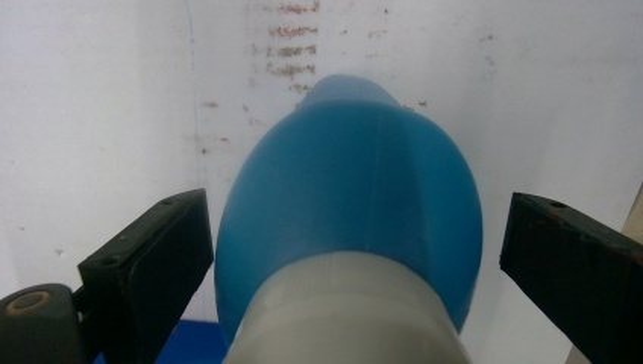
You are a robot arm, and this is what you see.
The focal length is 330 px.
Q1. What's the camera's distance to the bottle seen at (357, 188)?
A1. The depth is 0.057 m.

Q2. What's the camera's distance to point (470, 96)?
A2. The depth is 0.207 m.

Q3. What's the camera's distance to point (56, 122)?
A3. The depth is 0.219 m.

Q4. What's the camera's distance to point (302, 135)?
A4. The depth is 0.061 m.

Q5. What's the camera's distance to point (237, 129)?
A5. The depth is 0.217 m.

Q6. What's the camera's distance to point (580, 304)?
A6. The depth is 0.070 m.

